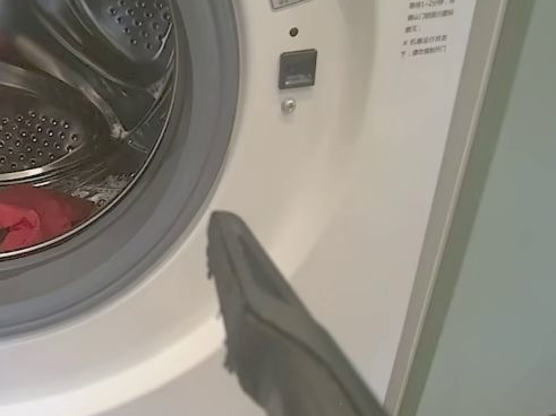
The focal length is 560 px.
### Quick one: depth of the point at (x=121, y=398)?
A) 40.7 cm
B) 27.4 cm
A

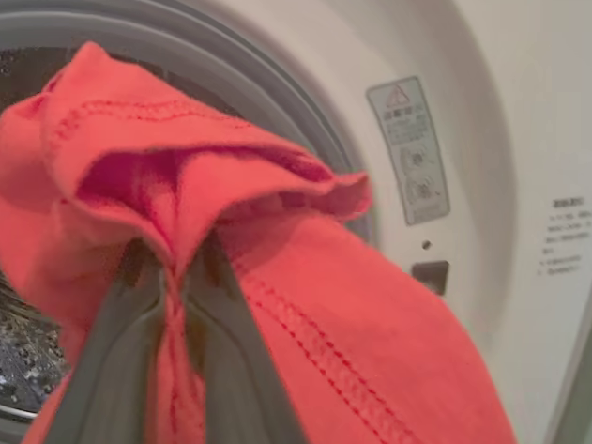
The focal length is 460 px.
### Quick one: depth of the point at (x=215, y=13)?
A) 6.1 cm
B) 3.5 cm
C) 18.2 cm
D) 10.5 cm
C

